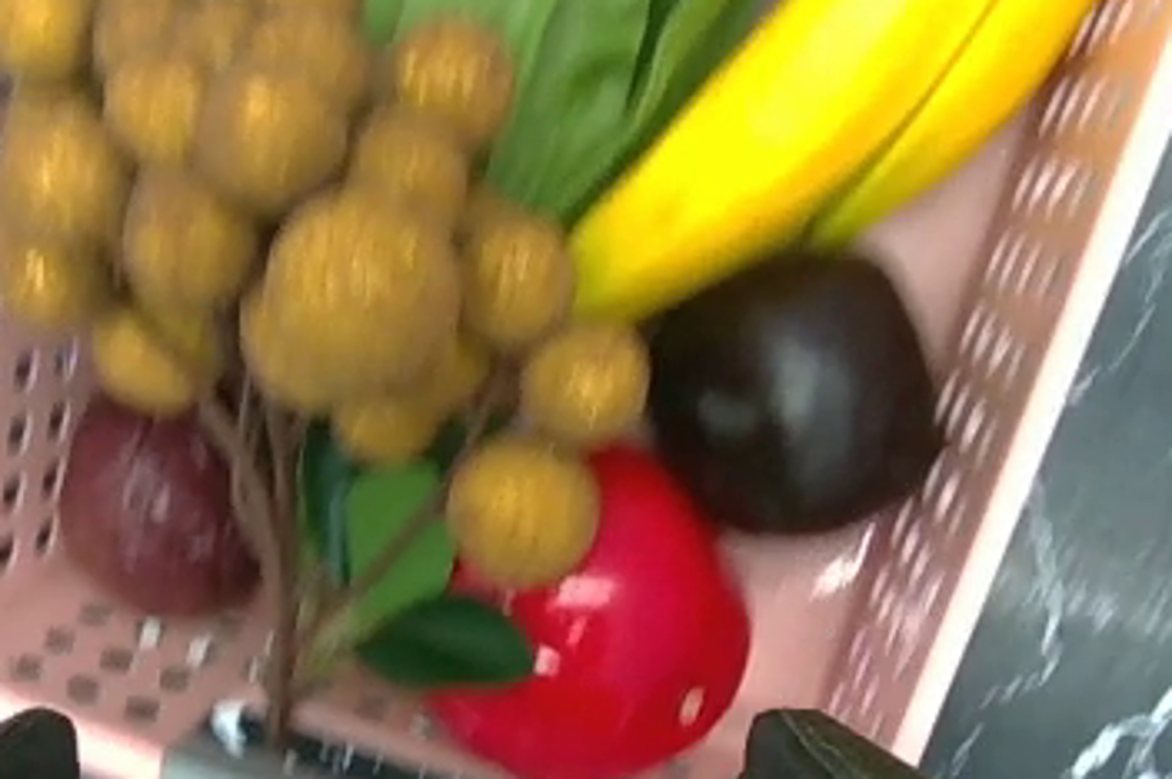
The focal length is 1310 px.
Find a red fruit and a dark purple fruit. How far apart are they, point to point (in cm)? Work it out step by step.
Red fruit: at (597, 637), depth ≈ 25.9 cm
Dark purple fruit: at (797, 387), depth ≈ 24.9 cm
Gap in the image plane ≈ 6.1 cm
Depth gap = 25.9 - 24.9 = 1.0 cm
Straight-line distance = √(gap in the image plane² + depth gap²) = √(6.1² + 1.0²) = 6.2 cm
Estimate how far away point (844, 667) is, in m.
0.296
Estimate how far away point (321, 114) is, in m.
0.182
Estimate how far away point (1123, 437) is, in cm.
29.2
